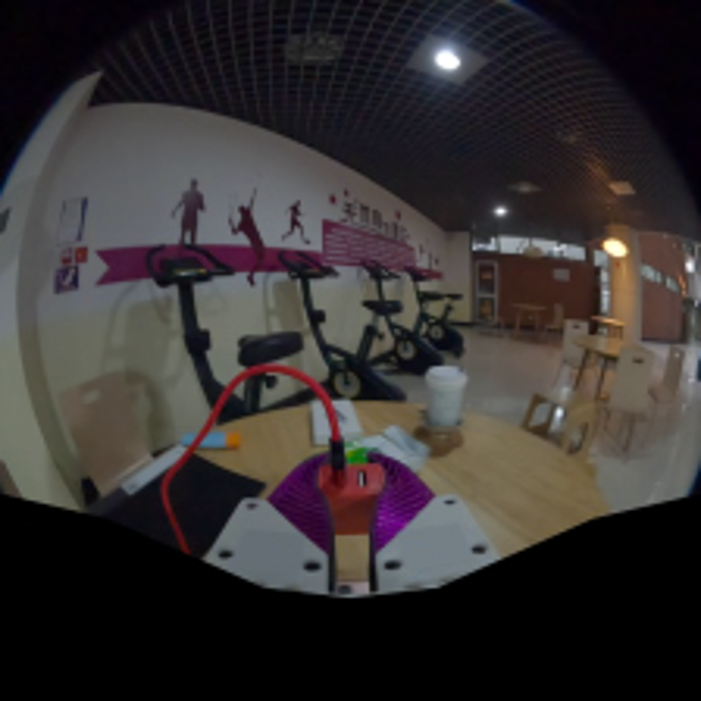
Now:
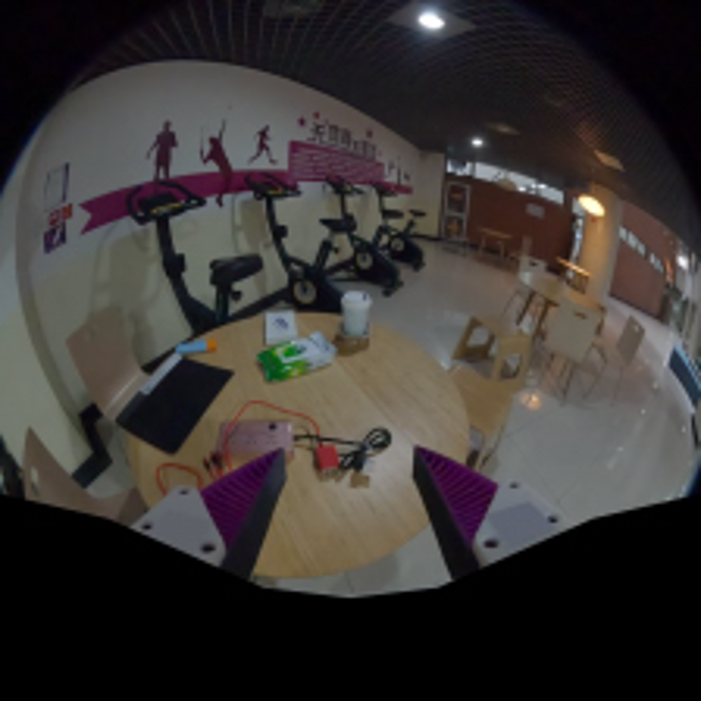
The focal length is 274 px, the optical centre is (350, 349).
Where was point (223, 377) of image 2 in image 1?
[251, 488]
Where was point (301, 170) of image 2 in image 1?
[336, 252]
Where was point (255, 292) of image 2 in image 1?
[290, 384]
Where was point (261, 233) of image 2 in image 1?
[296, 319]
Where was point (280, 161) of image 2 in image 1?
[313, 241]
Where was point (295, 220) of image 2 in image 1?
[332, 307]
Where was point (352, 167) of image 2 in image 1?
[385, 251]
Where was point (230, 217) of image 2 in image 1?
[262, 299]
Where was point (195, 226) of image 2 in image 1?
[224, 304]
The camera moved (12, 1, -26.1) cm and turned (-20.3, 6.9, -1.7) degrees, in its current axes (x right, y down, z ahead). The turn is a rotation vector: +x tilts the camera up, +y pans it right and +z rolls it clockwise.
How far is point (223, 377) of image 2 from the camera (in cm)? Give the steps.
Same point in image 1: (251, 488)
Lens distortion: too large to triangulate
Depth by eye ≈ 70.7 cm
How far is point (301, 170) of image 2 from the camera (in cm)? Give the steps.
Same point in image 1: (336, 252)
Lens distortion: too large to triangulate
Depth by eye ≈ 263.1 cm
